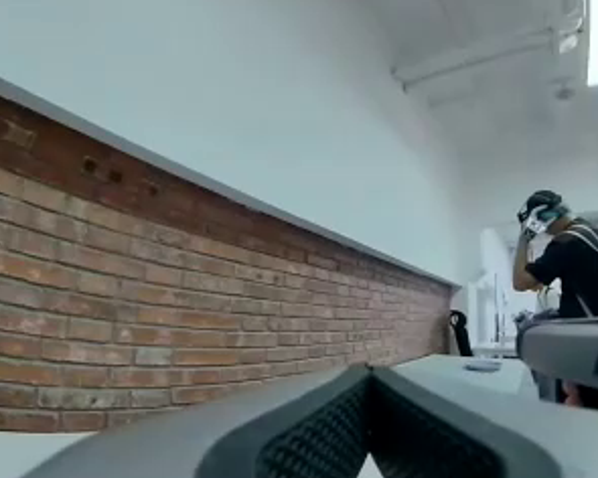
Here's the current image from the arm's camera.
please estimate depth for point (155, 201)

About 90.0 centimeters

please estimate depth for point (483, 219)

About 303.5 centimeters

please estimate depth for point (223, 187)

About 94.4 centimeters

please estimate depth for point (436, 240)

About 234.0 centimeters

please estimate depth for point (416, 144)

About 219.1 centimeters

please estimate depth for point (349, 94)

About 149.2 centimeters

